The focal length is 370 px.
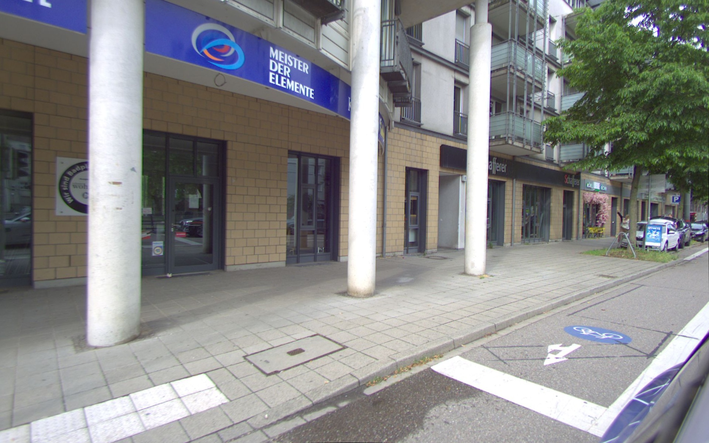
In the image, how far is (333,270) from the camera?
29.5ft

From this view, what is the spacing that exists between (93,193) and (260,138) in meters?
5.45

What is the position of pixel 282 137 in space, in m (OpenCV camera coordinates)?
(-1.72, -1.97, 9.42)

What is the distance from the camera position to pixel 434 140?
13.5 metres

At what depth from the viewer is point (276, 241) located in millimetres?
9413

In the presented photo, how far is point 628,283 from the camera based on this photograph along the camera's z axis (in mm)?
8772

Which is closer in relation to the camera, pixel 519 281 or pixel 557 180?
pixel 519 281

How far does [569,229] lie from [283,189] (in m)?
19.8

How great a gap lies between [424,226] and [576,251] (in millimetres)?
7031

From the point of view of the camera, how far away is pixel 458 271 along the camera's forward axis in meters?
9.18

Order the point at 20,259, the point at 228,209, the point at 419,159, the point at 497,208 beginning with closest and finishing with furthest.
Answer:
the point at 20,259 → the point at 228,209 → the point at 419,159 → the point at 497,208

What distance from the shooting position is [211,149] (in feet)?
32.8

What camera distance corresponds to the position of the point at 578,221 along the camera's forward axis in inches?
907

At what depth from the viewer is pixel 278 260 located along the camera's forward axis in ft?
31.0

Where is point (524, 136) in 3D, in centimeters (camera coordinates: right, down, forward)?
(724, -322, 1515)

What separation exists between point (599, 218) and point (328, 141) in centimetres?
2533

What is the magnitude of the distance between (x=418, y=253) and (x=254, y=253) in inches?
253

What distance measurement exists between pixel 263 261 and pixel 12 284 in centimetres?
466

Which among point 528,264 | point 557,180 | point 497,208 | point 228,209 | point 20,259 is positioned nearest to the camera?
point 20,259

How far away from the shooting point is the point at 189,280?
733 cm

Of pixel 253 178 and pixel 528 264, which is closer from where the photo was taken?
pixel 253 178

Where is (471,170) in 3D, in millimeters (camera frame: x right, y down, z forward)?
(2924, -1072, 8806)

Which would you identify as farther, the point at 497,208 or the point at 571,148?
the point at 571,148
